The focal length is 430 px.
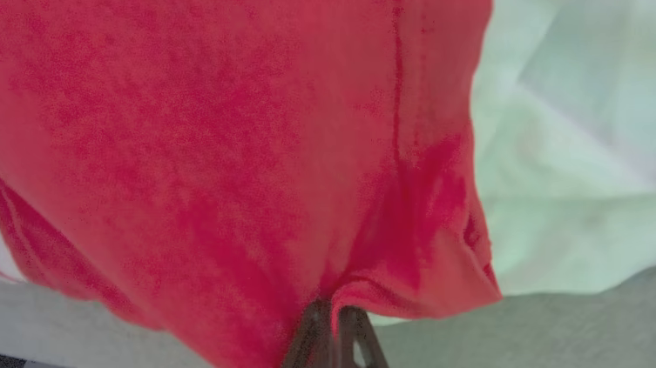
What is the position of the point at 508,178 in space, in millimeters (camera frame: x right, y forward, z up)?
(39, 95, 1)

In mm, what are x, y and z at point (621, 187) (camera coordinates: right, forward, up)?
(68, 99, -1)

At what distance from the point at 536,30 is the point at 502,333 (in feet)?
0.265

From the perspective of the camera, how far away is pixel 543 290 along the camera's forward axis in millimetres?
113

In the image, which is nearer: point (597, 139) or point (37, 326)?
point (597, 139)

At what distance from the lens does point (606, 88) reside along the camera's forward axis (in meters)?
0.091

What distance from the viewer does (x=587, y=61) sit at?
3.50 inches

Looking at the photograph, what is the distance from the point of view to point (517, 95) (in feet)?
0.291

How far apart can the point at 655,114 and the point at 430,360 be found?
87 mm

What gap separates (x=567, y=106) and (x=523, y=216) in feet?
0.082

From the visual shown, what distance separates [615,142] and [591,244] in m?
0.027

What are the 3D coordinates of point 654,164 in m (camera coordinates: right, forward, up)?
(0.074, 0.097, 0.004)

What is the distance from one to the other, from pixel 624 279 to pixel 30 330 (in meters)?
0.206

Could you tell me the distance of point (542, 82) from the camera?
0.292 ft

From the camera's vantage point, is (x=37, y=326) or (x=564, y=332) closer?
(x=564, y=332)

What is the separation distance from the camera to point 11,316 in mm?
163

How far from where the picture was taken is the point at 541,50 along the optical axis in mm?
88

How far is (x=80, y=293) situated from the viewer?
5.08 inches

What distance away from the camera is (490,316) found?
0.390ft
